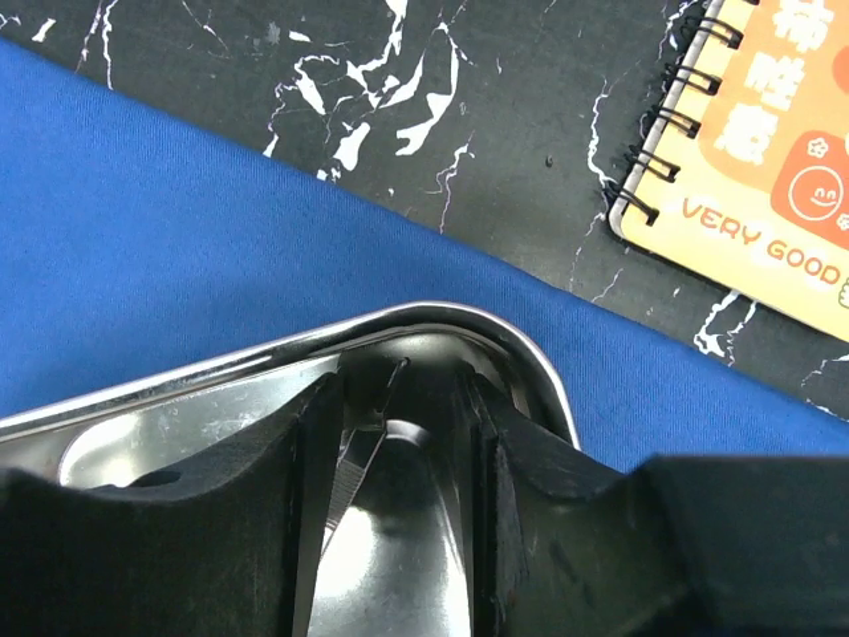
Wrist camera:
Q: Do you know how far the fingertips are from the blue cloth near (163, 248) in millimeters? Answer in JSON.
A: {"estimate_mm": 79}
